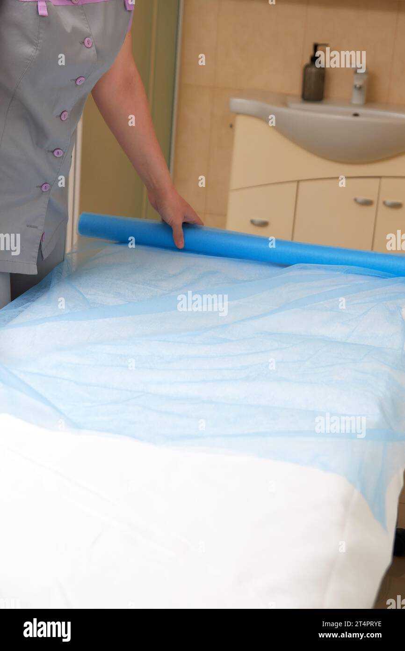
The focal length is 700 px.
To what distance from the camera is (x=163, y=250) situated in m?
1.52

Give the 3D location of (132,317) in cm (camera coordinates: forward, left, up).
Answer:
(113, 11, 1)

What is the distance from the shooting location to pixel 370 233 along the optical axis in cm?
268

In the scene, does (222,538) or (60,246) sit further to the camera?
(60,246)

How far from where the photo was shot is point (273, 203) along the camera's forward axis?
2709mm

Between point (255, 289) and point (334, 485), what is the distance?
625mm

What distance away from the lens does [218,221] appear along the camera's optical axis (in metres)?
3.29

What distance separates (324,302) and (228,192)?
171 centimetres

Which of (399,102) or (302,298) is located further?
(399,102)

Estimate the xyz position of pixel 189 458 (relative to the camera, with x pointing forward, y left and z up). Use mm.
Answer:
(737, 14, -140)

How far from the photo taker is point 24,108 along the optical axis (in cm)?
106

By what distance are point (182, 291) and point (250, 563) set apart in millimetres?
727

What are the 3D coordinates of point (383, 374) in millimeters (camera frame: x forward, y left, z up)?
(958, -248, -67)

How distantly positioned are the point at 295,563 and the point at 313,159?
2198mm

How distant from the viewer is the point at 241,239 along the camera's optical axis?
150 cm

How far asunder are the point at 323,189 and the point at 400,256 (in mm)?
1276

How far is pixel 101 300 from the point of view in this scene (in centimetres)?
121

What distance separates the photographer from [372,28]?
289cm

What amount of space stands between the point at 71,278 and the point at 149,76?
1.64m

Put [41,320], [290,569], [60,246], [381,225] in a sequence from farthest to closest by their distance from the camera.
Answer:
[381,225], [60,246], [41,320], [290,569]

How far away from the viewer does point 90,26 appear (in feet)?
3.61

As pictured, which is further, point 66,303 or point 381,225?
point 381,225

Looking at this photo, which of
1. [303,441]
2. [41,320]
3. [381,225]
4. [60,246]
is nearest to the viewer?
[303,441]
